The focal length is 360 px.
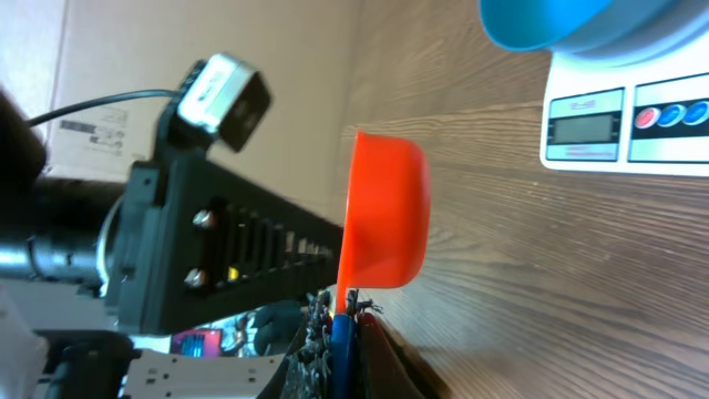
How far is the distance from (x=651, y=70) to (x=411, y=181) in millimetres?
244

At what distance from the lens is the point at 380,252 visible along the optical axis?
0.11 m

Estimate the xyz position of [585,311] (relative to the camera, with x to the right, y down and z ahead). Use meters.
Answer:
(0.191, 0.093, 0.292)

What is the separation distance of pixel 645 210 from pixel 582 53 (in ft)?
0.42

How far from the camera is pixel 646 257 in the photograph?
0.26 meters

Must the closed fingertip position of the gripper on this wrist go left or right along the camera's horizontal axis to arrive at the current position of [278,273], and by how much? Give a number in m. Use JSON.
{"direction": "left", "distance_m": 0.027}

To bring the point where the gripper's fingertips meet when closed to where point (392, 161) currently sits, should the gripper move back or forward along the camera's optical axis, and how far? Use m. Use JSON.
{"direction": "forward", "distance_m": 0.022}

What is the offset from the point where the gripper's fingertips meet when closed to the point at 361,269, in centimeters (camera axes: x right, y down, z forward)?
(0.3, -1.2, 1.8)

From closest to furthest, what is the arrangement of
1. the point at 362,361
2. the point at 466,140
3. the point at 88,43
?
the point at 362,361
the point at 466,140
the point at 88,43

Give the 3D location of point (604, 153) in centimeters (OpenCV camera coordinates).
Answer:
(19.7, -3.4, 27.8)

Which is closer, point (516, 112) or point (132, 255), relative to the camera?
point (132, 255)

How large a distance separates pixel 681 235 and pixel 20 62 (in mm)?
1073

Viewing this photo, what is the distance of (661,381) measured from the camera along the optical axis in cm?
23.8

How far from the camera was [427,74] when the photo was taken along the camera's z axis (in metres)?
0.59

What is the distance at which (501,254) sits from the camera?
38.6 centimetres

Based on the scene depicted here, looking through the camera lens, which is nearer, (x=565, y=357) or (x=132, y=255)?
(x=132, y=255)

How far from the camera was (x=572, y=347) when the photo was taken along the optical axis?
11.76 inches

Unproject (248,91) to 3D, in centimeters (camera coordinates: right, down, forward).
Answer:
(-5.4, -5.6, 18.8)

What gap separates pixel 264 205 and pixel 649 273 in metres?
0.28

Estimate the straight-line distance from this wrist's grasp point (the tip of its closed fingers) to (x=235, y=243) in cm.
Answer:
6.0

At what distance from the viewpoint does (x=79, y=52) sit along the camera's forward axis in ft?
2.51

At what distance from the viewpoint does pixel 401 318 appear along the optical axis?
1.848 feet

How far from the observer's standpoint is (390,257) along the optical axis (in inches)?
4.50

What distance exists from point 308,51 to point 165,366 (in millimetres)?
787

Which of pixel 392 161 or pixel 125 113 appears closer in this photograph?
pixel 392 161

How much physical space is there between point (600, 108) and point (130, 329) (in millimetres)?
334

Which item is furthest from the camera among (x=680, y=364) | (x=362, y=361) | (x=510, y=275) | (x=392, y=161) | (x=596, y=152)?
(x=510, y=275)
